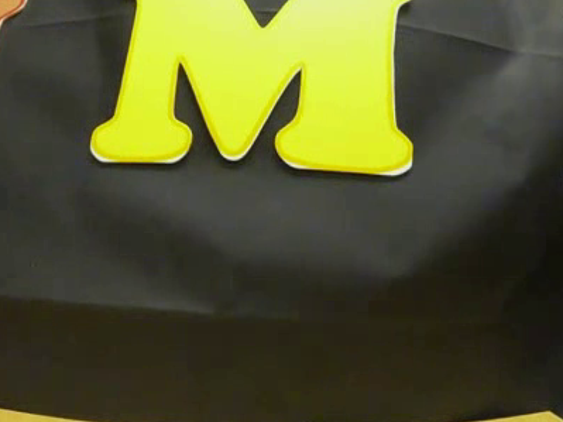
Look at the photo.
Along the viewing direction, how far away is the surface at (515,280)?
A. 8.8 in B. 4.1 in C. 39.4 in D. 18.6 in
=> D. 18.6 in
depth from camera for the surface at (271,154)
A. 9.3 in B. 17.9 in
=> B. 17.9 in
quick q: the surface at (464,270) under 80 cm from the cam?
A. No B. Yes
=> B. Yes
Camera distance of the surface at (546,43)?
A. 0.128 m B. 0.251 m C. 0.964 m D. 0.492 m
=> D. 0.492 m
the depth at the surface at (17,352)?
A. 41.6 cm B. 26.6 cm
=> A. 41.6 cm
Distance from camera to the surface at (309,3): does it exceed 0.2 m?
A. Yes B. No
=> A. Yes
